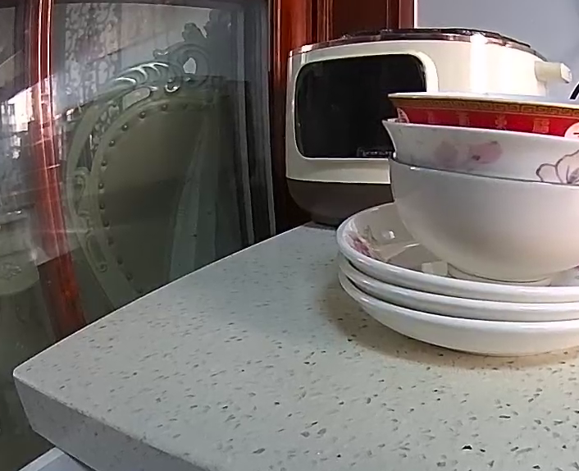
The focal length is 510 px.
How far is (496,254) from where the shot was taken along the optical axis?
0.187 m

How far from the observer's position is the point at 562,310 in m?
0.163

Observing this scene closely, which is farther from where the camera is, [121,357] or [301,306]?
[301,306]

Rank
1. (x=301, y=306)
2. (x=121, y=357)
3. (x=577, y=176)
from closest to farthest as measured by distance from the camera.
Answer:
1. (x=577, y=176)
2. (x=121, y=357)
3. (x=301, y=306)

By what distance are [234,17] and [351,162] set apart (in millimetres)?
302

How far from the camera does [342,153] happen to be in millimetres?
396

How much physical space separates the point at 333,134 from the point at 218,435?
0.281 meters

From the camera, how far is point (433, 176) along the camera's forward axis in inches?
7.41

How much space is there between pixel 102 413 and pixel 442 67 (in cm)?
31.4

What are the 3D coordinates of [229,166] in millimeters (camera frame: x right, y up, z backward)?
(-80, 90, -649)

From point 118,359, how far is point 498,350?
0.178 metres

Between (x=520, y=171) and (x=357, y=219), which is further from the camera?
(x=357, y=219)

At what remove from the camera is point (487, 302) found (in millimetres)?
172

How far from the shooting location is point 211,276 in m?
0.351

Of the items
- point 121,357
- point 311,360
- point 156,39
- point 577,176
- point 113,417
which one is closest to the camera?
point 577,176

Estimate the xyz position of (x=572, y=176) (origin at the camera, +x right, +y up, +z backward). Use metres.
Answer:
(0.101, 0.027, -0.166)

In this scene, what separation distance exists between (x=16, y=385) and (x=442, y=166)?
238 millimetres

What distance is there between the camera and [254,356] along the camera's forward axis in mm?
223

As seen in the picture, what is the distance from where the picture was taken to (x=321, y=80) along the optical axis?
15.67 inches

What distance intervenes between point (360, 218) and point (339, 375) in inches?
3.73

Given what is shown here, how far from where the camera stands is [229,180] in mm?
656

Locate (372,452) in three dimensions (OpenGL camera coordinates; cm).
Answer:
(2.5, -6.8, -14.6)

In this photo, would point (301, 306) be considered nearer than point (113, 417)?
No
